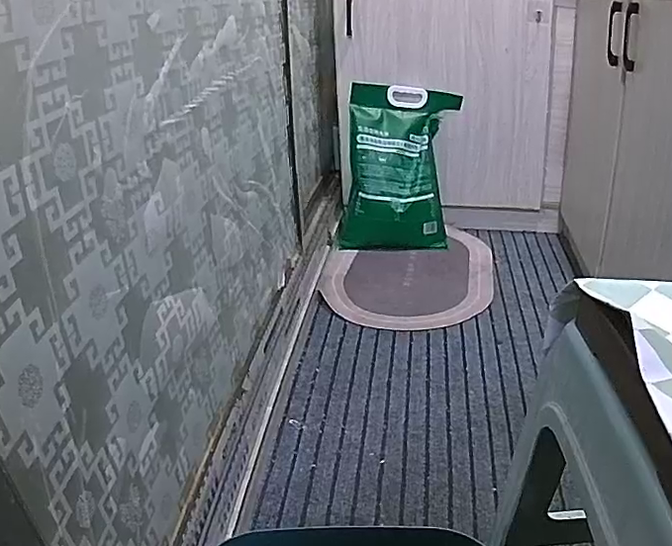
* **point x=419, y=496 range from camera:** 0.789 metres
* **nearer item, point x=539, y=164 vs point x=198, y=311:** point x=198, y=311
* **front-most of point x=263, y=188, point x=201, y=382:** point x=201, y=382
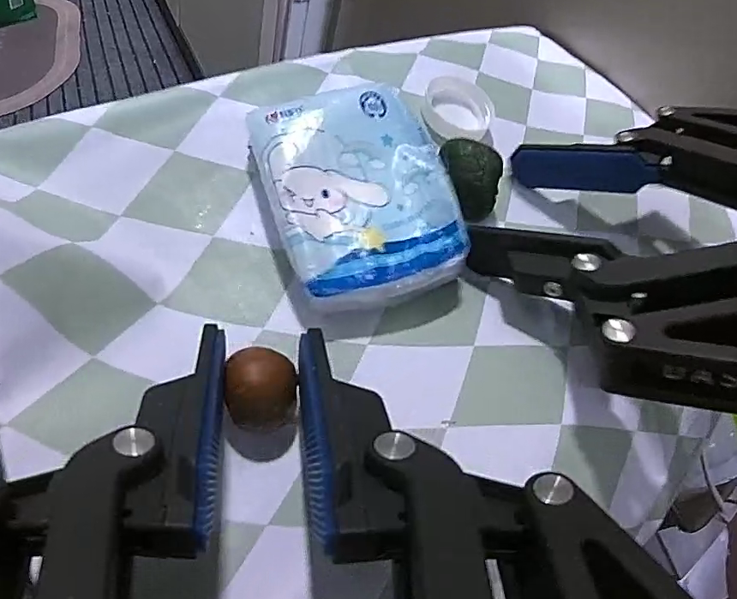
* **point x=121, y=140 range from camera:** 0.161 metres
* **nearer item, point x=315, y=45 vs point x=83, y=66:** point x=315, y=45
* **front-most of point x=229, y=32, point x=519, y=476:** point x=519, y=476
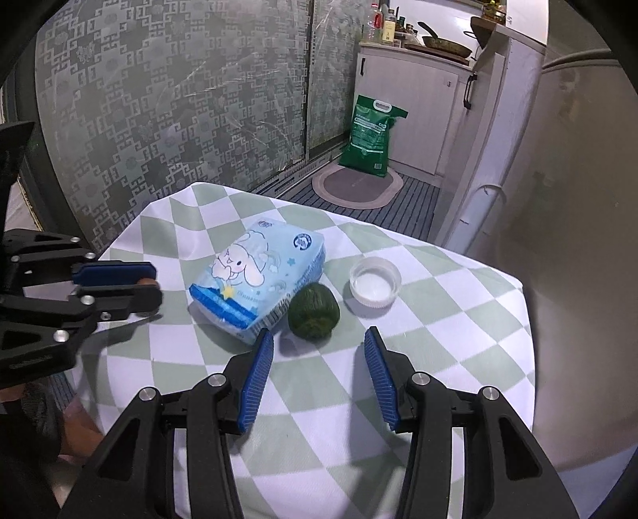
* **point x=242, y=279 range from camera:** 0.133 metres
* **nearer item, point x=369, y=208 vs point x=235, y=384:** point x=235, y=384
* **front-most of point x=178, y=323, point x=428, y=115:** point x=178, y=323
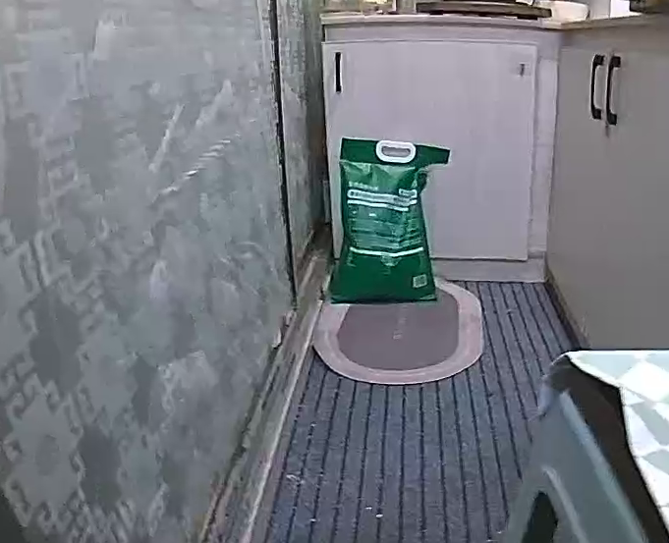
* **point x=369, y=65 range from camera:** 1.476 metres
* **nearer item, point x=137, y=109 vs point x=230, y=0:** point x=137, y=109
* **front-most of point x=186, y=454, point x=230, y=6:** point x=186, y=454
